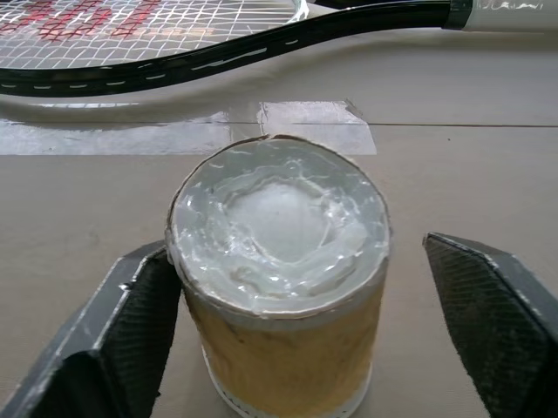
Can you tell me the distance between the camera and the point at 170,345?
0.082 metres

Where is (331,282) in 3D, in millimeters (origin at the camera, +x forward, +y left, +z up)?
(71, -12, -15)

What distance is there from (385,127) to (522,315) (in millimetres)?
152

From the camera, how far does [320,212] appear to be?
8.1 centimetres

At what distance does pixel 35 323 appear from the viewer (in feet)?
0.395

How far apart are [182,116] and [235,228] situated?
5.89 inches

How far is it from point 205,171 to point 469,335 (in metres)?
0.073

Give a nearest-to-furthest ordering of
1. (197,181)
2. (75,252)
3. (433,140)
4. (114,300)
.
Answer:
(114,300), (197,181), (75,252), (433,140)

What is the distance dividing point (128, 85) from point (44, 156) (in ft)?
0.217

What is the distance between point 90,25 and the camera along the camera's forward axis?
11.54 inches

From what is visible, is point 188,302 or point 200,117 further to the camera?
point 200,117

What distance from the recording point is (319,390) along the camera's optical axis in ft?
0.282

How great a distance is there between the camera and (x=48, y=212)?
157 millimetres

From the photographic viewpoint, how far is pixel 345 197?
0.084 metres

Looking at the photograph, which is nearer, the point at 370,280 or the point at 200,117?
the point at 370,280

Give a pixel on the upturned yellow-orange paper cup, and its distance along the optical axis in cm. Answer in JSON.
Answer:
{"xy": [281, 288], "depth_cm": 6.9}

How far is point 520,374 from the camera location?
63 millimetres

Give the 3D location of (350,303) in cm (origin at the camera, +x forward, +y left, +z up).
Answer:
(7.0, -1.5, -1.9)
